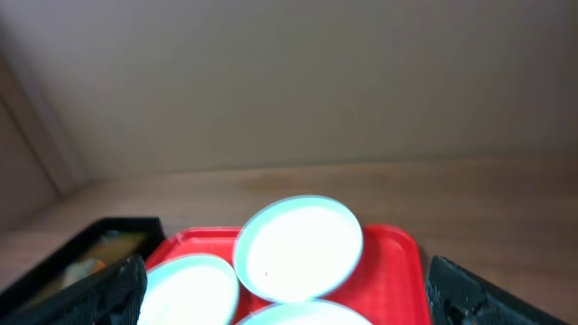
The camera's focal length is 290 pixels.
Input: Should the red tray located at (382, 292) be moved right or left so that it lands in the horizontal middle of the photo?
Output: Left
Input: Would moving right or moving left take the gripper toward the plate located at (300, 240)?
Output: Right
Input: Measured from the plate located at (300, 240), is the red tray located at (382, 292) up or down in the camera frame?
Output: Down
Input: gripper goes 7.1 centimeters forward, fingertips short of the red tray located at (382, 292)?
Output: Yes
